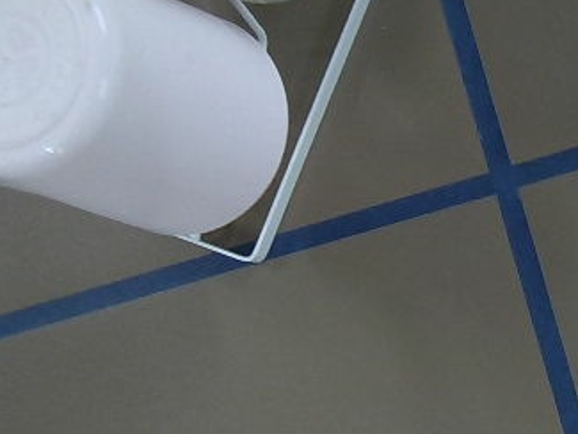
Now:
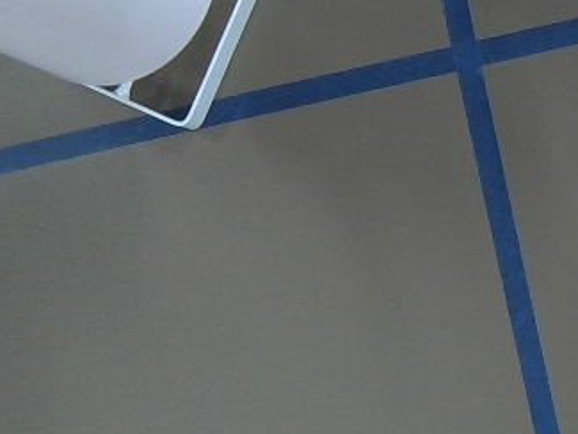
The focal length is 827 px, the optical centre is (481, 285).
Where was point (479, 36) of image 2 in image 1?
[514, 161]
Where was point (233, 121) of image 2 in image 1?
[294, 252]
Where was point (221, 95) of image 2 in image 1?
[282, 229]
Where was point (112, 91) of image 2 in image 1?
[187, 235]
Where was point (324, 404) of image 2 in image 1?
out of view
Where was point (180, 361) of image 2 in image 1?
out of view
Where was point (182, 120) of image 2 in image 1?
[248, 255]
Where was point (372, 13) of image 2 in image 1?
[416, 147]
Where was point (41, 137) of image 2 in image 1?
[121, 278]
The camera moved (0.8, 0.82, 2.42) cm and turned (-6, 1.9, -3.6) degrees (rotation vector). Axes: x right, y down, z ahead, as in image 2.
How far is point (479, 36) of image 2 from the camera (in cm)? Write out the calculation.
Match in image 1: (514, 161)
Lens distortion: small
Without the rotation = (514, 161) rotated by (6, -1.9, 3.6) degrees = (498, 72)
Disparity in y = 72 - 36 = 36 px
Pixels from centre = 72 - 285 = -213 px
Depth = (focal length · move down - pixels from centre · move ahead) / disparity = (827 · 0.82 - (-213) · 2.42) / 36 = (678.14 - (-515.46)) / 36 = 1193.6 / 36 = 33.2 cm
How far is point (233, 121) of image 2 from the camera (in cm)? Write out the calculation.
Match in image 1: (294, 252)
Lens distortion: small
Without the rotation = (294, 252) rotated by (6, -1.9, 3.6) degrees = (268, 151)
Disparity in x = 268 - 233 = 35 px
Pixels from centre = 268 - 481 = -213 px
Depth = (focal length · move right - pixels from centre · move ahead) / disparity = (827 · 0.8 - (-213) · 2.42) / 35 = (661.6 - (-515.46)) / 35 = 1177.06 / 35 = 33.6 cm
